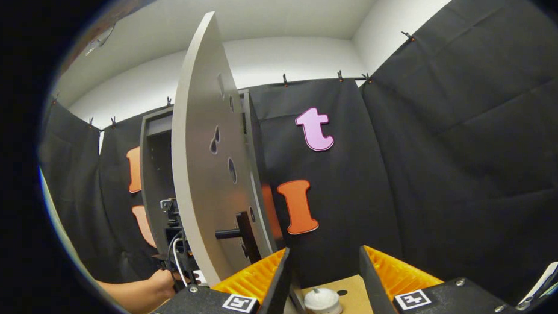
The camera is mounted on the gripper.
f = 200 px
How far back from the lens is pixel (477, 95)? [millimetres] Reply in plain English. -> The camera is separated from pixel (477, 95) by 361 mm.
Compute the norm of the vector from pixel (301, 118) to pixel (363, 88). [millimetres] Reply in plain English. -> The distance separating pixel (301, 118) and pixel (363, 88) is roughly 469 mm.
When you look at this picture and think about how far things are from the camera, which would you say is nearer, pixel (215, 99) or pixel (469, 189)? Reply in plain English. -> Between pixel (215, 99) and pixel (469, 189), the one closer to the camera is pixel (215, 99).
